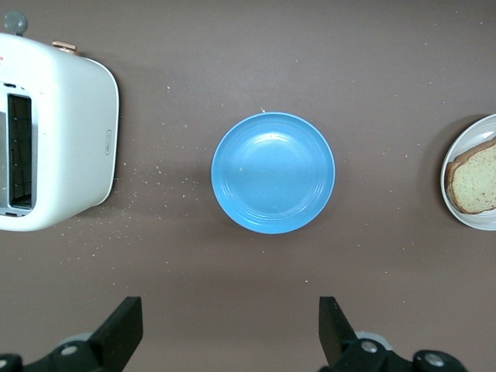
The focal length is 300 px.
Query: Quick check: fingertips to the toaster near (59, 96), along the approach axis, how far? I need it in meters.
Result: Around 0.175 meters to go.
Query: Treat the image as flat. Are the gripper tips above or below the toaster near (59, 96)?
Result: The gripper tips appear below the toaster near (59, 96) in the image.
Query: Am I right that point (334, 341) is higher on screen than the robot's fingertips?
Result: No.
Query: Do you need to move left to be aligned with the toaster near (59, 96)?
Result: Yes
